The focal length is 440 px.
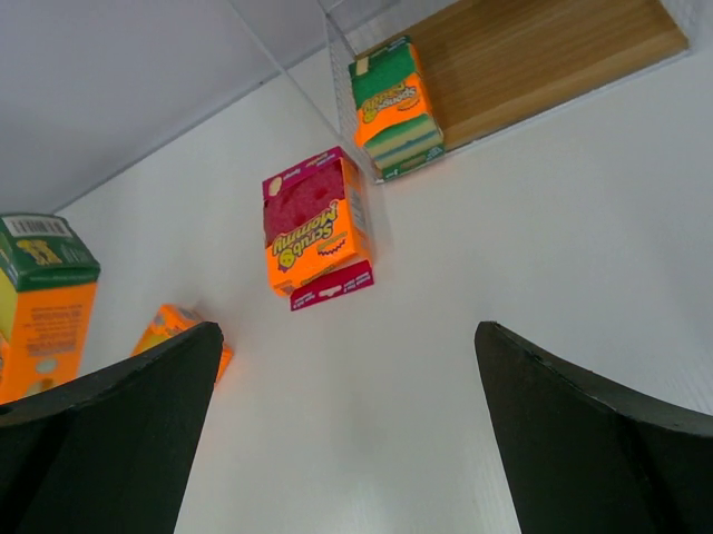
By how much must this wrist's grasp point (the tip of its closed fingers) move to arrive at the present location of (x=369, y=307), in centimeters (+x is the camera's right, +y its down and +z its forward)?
(1.6, 1.6, 27.8)

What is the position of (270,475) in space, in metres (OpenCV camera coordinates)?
(-0.082, 0.196, 0.415)

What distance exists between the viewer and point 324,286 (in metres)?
0.458

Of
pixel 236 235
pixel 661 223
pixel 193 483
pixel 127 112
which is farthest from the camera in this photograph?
pixel 127 112

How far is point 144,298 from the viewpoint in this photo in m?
0.596

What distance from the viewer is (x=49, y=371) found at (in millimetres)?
304

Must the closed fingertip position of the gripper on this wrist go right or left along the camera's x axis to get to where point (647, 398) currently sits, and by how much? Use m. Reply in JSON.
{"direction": "right", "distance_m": 0.061}

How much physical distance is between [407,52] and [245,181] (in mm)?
265

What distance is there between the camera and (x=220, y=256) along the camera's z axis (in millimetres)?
553

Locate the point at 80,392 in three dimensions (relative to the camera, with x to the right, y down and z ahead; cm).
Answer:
(-5.3, 2.4, 8.4)

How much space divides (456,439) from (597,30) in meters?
0.390

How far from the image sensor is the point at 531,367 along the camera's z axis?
10.4 cm

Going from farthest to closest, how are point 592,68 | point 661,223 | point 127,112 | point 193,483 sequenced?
point 127,112 > point 193,483 > point 592,68 > point 661,223

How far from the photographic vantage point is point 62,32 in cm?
55.4

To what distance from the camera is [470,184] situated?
16.58 inches

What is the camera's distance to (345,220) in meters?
0.423

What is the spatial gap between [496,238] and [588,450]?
0.327 metres

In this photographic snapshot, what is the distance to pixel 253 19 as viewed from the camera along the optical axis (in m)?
0.577

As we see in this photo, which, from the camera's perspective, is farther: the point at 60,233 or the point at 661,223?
the point at 661,223

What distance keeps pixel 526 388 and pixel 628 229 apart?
0.297m

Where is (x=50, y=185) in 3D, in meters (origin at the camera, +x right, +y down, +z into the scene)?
(-0.554, -0.155, 0.782)

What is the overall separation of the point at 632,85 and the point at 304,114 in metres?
0.367

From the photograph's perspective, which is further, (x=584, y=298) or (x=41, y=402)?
(x=584, y=298)

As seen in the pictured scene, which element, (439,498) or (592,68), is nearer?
(439,498)

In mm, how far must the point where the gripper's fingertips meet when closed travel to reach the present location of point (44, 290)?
228

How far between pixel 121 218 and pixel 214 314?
29.8 centimetres

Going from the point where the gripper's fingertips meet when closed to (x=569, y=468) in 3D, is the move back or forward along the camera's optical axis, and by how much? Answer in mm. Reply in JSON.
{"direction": "back", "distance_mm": 63}
